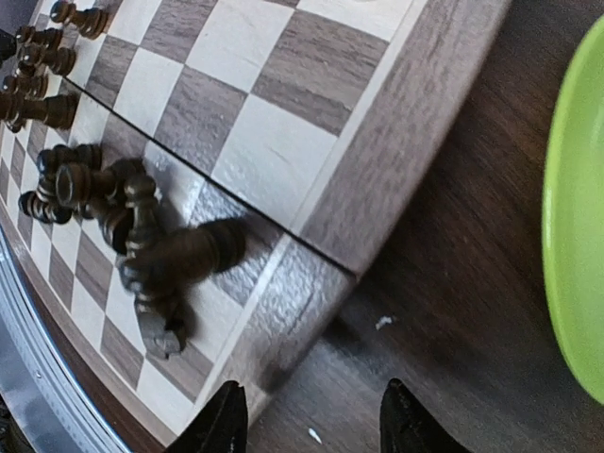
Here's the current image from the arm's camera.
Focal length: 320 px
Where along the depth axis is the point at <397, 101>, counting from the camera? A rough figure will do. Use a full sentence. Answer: Along the camera's viewing axis, the point at <397, 101> is 0.07 m out.
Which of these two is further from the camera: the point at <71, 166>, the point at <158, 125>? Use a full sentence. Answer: Of the two, the point at <71, 166> and the point at <158, 125>, the farther is the point at <158, 125>.
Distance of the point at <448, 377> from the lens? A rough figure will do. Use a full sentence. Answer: From the lens, the point at <448, 377> is about 0.10 m away.
